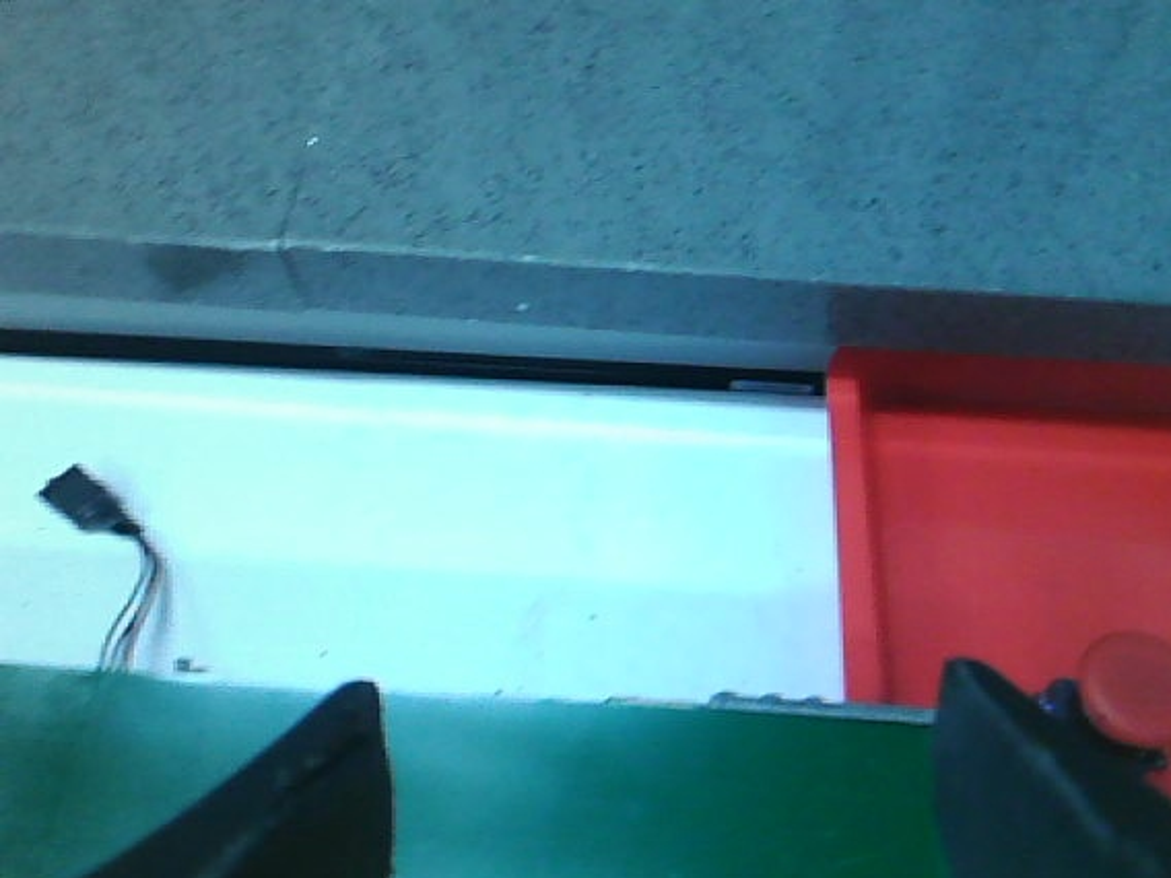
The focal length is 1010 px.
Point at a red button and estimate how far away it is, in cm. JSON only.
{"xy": [1143, 695], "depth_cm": 31.4}
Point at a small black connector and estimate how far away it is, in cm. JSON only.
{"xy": [75, 493], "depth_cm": 42.5}
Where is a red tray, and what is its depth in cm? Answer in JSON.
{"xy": [1038, 505], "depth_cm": 43.2}
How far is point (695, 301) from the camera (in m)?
0.396
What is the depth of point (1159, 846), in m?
0.076
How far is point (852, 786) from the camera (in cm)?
30.6
